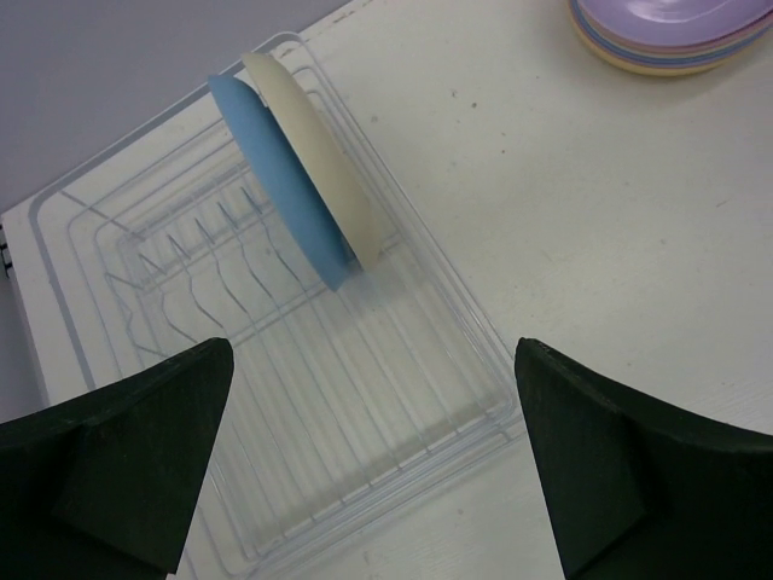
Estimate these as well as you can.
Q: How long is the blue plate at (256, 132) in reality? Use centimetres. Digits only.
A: 16.7
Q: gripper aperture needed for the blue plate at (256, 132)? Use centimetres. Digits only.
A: 2.8
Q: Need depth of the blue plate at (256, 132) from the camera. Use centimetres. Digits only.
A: 30.3
